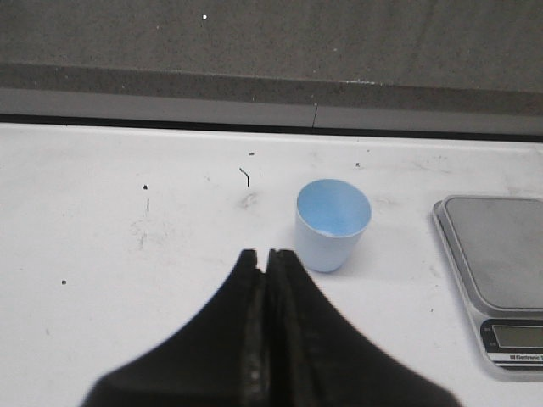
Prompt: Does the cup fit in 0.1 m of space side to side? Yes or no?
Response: yes

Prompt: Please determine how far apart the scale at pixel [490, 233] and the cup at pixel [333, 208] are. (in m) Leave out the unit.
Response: 0.174

